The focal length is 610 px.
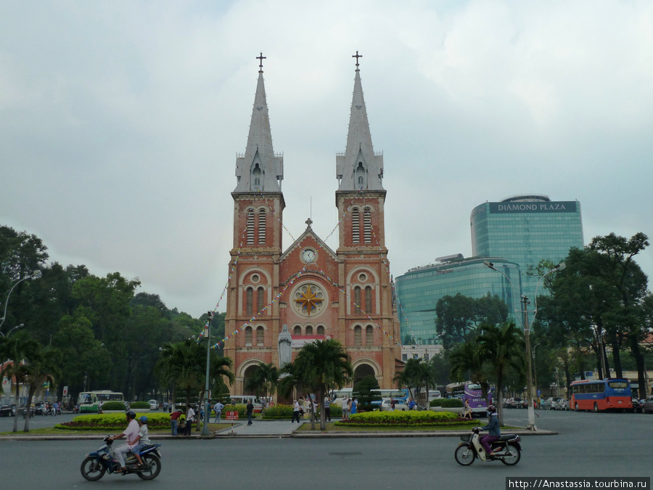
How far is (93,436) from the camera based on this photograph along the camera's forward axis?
2630 centimetres

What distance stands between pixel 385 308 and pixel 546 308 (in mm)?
16472

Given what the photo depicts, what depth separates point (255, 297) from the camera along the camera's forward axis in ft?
213

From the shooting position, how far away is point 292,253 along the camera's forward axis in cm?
6625

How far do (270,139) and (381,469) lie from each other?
5947cm

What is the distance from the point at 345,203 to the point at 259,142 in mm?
12408

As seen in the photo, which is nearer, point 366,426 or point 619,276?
point 366,426

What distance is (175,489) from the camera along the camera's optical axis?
12.0m

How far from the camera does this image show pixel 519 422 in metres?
35.4

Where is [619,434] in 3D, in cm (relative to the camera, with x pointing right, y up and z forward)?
(1192, -771, 2466)

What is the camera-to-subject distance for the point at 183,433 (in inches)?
1078

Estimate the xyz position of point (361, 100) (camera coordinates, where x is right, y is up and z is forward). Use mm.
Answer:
(4137, 16974, 71188)

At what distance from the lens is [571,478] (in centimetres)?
1238

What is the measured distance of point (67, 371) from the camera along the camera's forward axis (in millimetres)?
62625

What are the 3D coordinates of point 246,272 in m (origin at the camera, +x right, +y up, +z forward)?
(-8.62, -2.97, 65.12)

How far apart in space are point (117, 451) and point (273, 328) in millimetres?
49807

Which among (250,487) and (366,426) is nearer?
(250,487)

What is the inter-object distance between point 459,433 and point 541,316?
42732 millimetres

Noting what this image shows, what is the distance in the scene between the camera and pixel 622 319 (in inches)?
2013

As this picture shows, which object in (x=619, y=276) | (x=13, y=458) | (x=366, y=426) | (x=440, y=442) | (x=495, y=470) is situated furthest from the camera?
(x=619, y=276)

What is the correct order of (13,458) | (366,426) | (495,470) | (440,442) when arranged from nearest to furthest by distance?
(495,470)
(13,458)
(440,442)
(366,426)

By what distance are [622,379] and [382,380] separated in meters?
22.3

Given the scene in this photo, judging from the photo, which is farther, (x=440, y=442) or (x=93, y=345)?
(x=93, y=345)
